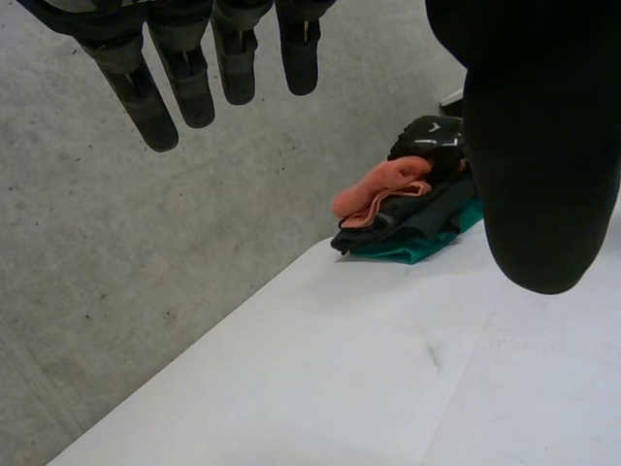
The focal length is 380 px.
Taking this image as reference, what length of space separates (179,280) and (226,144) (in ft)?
1.06

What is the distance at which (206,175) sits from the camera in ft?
2.67

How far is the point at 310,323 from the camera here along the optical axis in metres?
0.57

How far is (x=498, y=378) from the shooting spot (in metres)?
0.32

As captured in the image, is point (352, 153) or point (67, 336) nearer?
point (67, 336)

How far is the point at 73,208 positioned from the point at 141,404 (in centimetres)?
33.8

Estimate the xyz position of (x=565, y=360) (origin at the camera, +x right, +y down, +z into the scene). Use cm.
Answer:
(20.4, 10.0, 30.3)

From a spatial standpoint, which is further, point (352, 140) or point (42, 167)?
point (352, 140)

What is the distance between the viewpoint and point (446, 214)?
22.25 inches

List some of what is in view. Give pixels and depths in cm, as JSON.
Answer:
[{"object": "teal cloth", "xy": [417, 248], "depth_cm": 59.3}]

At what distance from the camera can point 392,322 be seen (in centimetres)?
46.8

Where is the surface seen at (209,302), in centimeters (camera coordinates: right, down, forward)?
(-20.8, 13.4, 77.3)

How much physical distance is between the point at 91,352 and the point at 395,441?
1.740 ft

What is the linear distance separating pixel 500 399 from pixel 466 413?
2.9cm

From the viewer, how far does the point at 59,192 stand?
0.62m

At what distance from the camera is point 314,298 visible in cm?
65.4

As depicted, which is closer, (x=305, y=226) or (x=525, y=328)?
(x=525, y=328)

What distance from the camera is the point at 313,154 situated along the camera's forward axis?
1.05m
